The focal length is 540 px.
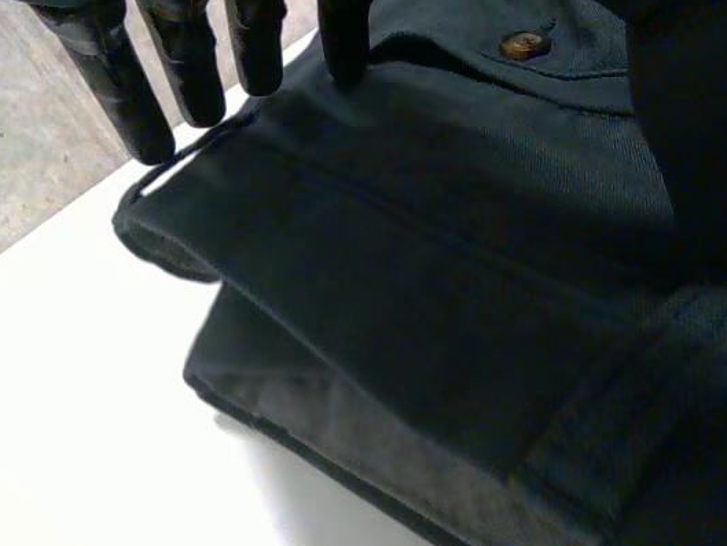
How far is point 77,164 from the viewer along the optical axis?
1.857ft

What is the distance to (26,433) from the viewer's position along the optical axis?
1.203 ft

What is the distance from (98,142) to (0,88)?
0.313ft

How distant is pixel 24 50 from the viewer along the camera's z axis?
520 mm

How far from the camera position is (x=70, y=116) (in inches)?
21.79

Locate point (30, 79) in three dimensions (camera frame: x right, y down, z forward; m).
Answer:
(-0.326, -0.190, 0.527)

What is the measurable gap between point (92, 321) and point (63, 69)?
28.0 centimetres

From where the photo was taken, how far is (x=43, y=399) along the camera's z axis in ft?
1.263

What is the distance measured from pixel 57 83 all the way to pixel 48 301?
0.233 meters

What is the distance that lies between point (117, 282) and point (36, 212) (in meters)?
0.175

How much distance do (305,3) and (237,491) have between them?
597 mm

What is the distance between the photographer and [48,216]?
559 millimetres

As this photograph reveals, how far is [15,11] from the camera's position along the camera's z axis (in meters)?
0.510

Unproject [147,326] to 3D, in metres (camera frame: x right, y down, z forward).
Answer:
(-0.164, 0.041, 0.408)

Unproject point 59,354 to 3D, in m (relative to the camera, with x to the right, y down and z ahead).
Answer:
(-0.236, 0.063, 0.413)

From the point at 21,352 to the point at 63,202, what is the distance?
0.200 meters

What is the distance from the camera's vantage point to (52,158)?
0.552 metres

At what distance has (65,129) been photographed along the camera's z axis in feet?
1.816
